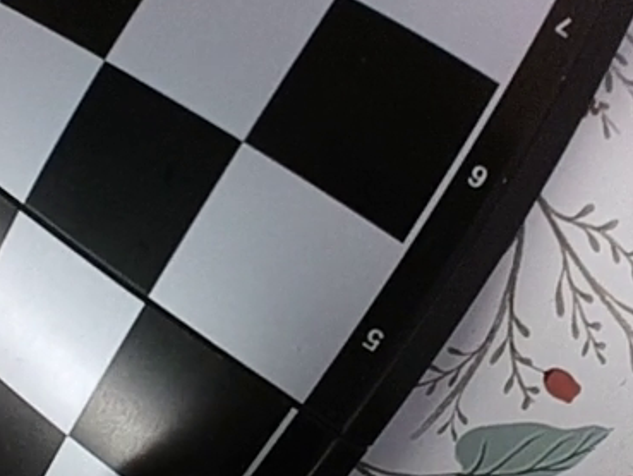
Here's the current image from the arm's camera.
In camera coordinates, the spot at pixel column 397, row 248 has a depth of 3.7 in.
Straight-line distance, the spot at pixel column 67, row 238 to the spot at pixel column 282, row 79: 1.9 in.
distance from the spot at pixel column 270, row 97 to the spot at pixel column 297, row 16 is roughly 0.6 in
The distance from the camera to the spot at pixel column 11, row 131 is 4.0 in.
